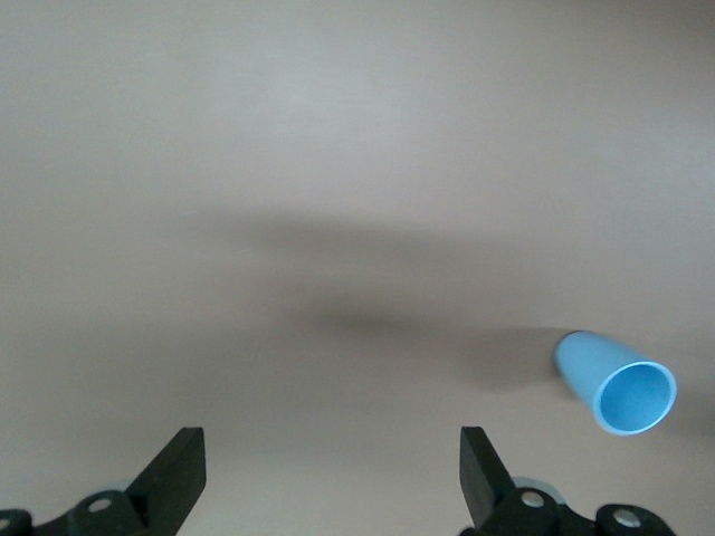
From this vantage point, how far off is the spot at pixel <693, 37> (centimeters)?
38.9 cm or so.
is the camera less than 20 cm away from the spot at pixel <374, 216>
Nope.
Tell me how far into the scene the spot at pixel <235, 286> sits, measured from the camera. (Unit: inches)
Approximately 16.7 in.
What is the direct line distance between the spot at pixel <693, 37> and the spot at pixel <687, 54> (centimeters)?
I get 1.4 cm.
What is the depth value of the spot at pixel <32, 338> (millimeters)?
Maybe 425 mm.
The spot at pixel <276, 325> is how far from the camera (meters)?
About 0.438 m from the camera.
